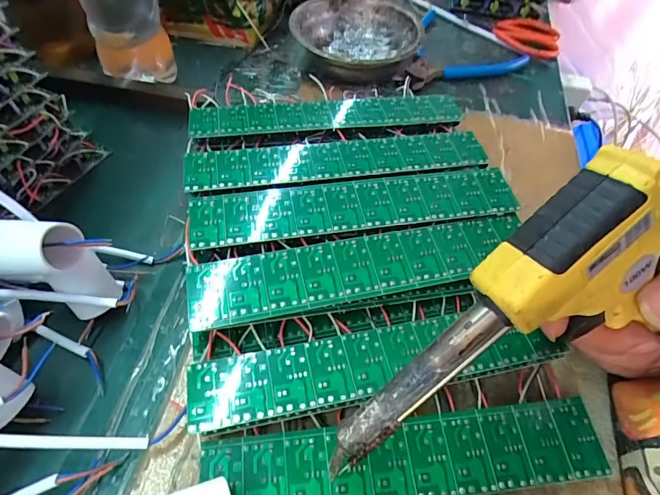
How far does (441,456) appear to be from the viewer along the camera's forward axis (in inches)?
8.36

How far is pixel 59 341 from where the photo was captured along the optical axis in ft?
0.810

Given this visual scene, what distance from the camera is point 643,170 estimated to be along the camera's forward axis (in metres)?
0.154

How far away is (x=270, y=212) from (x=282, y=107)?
108 millimetres

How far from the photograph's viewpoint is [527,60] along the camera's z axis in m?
0.458

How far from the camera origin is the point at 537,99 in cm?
42.5

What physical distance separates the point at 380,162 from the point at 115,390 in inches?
8.34

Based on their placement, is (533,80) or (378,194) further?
(533,80)

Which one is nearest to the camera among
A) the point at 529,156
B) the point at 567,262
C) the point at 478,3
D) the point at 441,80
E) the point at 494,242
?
the point at 567,262

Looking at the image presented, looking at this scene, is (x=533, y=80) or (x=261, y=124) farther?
(x=533, y=80)

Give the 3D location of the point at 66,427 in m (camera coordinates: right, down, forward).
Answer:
(-0.140, 0.096, 0.225)

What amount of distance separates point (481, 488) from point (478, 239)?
0.439ft

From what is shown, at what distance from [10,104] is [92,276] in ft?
0.422

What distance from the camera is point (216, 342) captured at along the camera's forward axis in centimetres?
23.4

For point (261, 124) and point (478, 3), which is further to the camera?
point (478, 3)

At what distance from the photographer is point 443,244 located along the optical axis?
25.2 centimetres

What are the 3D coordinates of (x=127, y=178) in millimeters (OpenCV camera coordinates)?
(-161, -54, 336)

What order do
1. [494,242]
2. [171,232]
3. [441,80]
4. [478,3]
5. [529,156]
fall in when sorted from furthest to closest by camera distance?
1. [478,3]
2. [441,80]
3. [529,156]
4. [171,232]
5. [494,242]

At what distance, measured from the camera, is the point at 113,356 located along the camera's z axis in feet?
0.819

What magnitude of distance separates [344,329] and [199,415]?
0.087 m

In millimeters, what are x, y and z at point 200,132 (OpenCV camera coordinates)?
(-88, -79, 289)

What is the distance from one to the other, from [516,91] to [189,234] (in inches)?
14.65

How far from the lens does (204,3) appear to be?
408 millimetres
